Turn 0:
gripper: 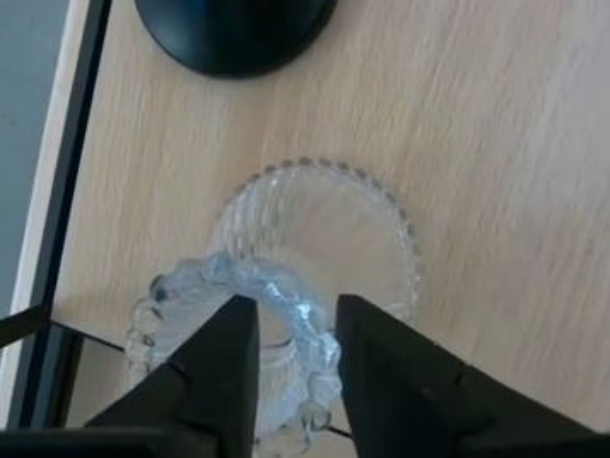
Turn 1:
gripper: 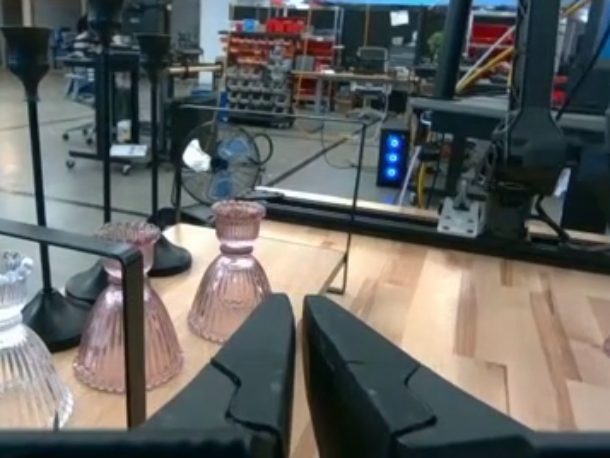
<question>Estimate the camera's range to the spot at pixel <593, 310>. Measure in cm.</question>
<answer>48.9cm</answer>
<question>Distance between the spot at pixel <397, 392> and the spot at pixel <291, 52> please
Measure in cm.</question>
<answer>392.7cm</answer>
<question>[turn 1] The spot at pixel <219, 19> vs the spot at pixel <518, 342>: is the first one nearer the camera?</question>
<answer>no</answer>
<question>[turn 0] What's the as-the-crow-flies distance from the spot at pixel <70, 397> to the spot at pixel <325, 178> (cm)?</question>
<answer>16.8cm</answer>
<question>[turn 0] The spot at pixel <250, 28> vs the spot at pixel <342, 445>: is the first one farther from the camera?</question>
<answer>no</answer>
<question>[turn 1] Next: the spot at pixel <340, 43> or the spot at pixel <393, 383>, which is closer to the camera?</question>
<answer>the spot at pixel <393, 383></answer>
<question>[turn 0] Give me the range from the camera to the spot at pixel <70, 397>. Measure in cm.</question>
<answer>25.1cm</answer>
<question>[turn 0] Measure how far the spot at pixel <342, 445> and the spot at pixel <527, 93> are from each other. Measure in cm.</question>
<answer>15.4cm</answer>
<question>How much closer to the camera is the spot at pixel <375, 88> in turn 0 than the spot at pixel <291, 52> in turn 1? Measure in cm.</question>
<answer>362.3cm</answer>
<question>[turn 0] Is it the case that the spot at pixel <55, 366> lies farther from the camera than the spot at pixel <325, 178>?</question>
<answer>yes</answer>
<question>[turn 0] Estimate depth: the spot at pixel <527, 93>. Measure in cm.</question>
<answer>16.4cm</answer>
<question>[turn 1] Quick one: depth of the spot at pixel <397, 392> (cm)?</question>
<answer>6.9cm</answer>
